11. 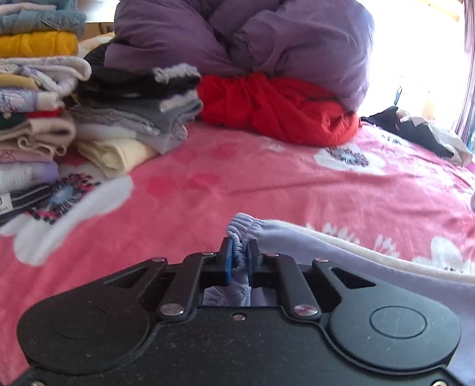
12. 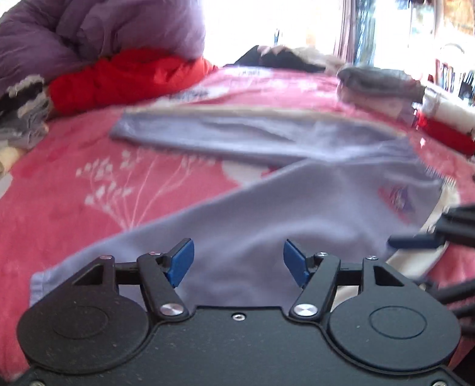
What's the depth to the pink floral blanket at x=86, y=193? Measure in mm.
226
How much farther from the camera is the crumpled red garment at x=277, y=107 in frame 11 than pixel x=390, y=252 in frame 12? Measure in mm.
283
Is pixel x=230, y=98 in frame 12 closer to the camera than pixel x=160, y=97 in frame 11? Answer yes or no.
no
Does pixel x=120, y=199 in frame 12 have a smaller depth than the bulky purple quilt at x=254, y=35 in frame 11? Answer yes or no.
yes
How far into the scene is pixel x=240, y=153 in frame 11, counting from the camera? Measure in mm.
398
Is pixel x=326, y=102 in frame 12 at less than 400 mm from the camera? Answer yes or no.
no
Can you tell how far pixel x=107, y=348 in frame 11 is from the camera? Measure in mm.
40
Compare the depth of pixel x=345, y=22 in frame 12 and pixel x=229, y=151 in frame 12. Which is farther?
pixel x=345, y=22 in frame 12
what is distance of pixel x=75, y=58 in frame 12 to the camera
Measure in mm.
452
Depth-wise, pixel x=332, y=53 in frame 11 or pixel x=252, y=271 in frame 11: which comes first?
pixel x=252, y=271 in frame 11
